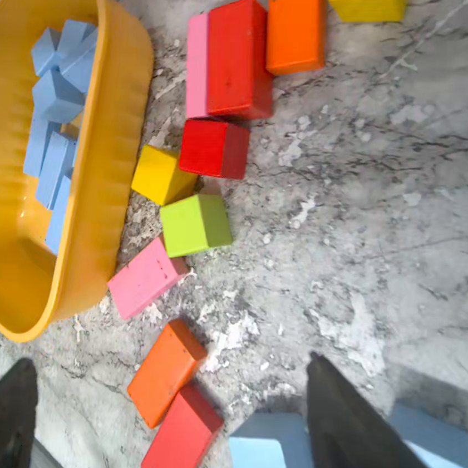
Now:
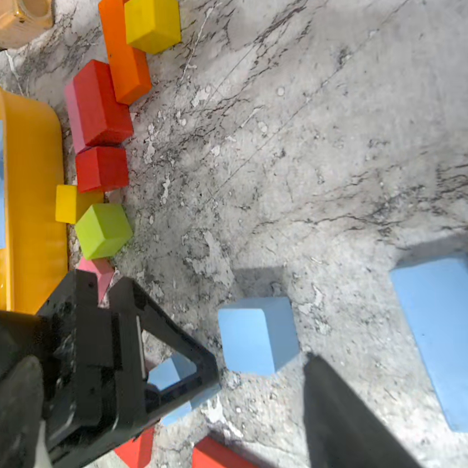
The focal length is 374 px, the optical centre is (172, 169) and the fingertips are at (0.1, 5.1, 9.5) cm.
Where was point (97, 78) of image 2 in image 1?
[251, 27]
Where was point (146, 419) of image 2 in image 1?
out of view
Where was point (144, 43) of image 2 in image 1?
[353, 6]
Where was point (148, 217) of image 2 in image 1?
[263, 232]
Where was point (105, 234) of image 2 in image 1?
[208, 238]
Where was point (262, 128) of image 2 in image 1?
out of view
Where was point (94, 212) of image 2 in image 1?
[199, 205]
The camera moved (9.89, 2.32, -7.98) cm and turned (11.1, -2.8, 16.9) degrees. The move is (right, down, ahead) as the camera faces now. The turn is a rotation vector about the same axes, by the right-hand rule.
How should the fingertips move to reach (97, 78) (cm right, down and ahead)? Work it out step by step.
In image 1: (251, 27)
Lens distortion: small
Without the rotation = (251, 27) rotated by (-11.1, 2.8, -16.9) degrees = (233, 85)
Disparity in x = 233 − 97 = 136 px
Pixels from centre = 233 − 172 = 61 px
Depth = (focal length × move right − pixels from centre × move ahead) ÷ disparity = (374 × 9.89 − 61 × (-7.98)) ÷ 136 = (3698.86 − (-486.78)) ÷ 136 = 4185.64 ÷ 136 = 30.8 cm
Right of the camera ≈ -6.2 cm
Down from the camera ≈ -7.0 cm
From the fingertips = (right, down, depth) − fingertips = (-6.2, -7.0, 30.8) − (0.1, 5.1, 9.5) = (-6.3, -12.1, 21.3) cm
Would the fingertips close on that exact spot? no
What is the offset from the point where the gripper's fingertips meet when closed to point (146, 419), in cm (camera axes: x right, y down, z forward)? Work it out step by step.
In image 1: out of view, so can't triangulate
Depth ≈ 16.7 cm
Right of the camera ≈ -1.2 cm
Down from the camera ≈ 10.4 cm
From the fingertips = (right, down, depth) − fingertips = (-1.2, 10.4, 16.7) − (0.1, 5.1, 9.5) = (-1.3, 5.3, 7.2) cm
Would the fingertips close on that exact spot? no
